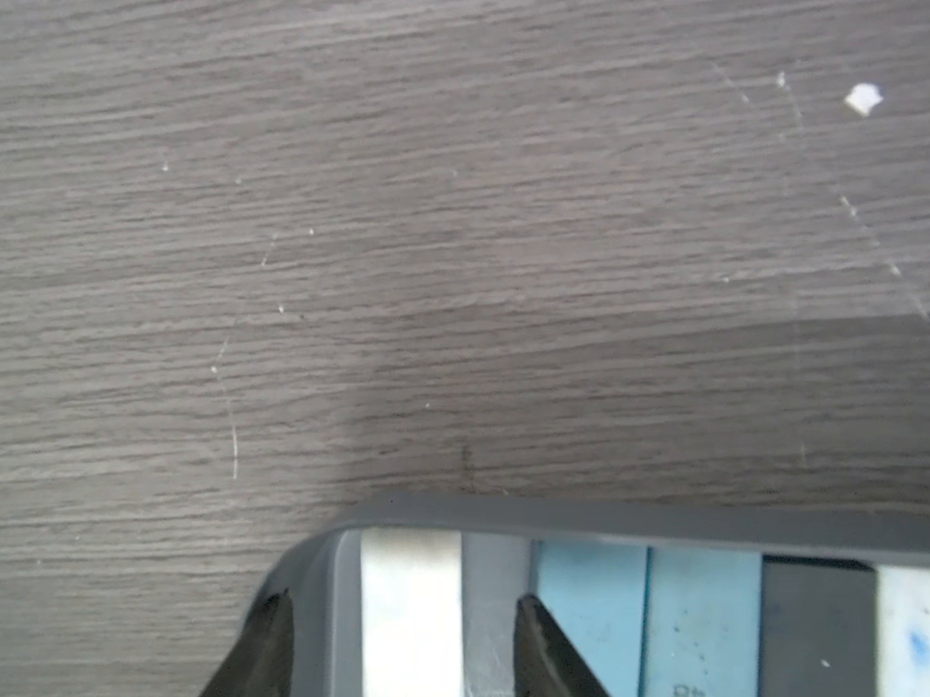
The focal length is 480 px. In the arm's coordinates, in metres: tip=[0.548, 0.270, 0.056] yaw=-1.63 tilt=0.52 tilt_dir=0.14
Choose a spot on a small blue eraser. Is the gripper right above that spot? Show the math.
Small blue eraser: pixel (701, 669)
Going straight down, the gripper lands at: (425, 581)
Error right in the image: about 0.063 m
Error up in the image: about -0.018 m
Image right, in the arm's axes = (cos(yaw), sin(yaw)) = (cos(-1.63), sin(-1.63)) = (-0.059, -0.998)
Image up, in the arm's axes = (-sin(yaw), cos(yaw)) = (0.998, -0.059)
Move = error right * image right + error up * image up = 0.063 * (-0.059, -0.998) + (-0.018) * (0.998, -0.059) = (-0.022, -0.062) m
Goal = tip + move = (0.548, 0.270) + (-0.022, -0.062) = (0.526, 0.208) m
Distance to move = sqrt((-0.022)^2 + (-0.062)^2) = 0.066 m
Lined up (within 0.02 m)? 0.066 >= 0.02, so no
